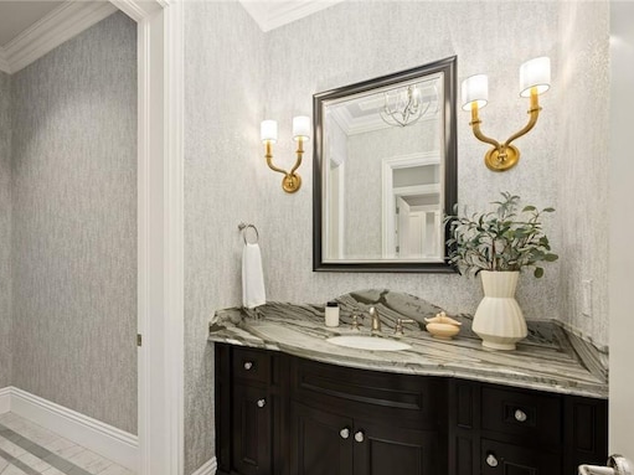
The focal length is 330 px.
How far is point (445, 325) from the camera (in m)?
1.60
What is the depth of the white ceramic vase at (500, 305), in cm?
137.7
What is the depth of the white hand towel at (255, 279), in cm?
197.5
